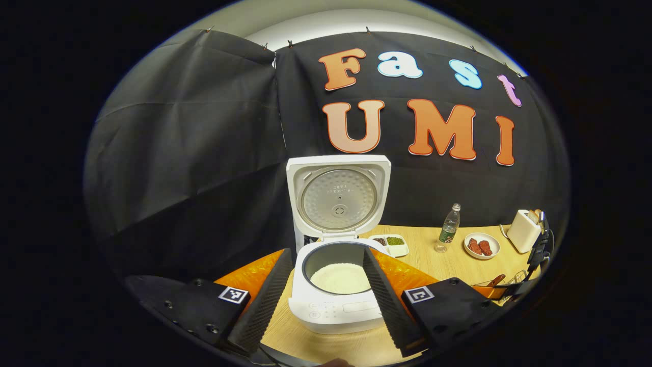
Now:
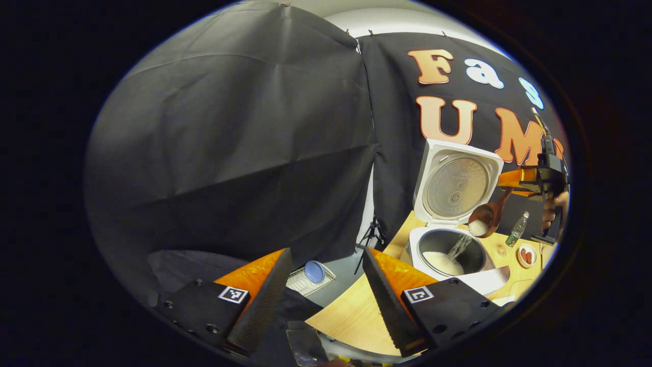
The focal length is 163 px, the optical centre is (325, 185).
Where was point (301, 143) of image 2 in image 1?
[199, 176]
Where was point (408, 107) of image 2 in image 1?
[317, 117]
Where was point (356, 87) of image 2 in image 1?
[261, 106]
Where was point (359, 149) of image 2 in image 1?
[271, 168]
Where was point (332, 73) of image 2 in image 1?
[232, 97]
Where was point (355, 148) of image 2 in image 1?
[264, 168]
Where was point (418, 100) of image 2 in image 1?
[325, 108]
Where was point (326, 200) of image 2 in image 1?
[242, 222]
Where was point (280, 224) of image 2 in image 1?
[201, 249]
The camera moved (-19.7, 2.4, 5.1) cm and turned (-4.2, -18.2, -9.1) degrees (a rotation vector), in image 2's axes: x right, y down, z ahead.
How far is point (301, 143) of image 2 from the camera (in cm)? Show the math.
Match in image 1: (199, 176)
Lens distortion: too large to triangulate
Depth ≈ 52.5 cm
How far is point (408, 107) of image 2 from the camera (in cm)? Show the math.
Match in image 1: (317, 117)
Lens distortion: too large to triangulate
Depth ≈ 77.7 cm
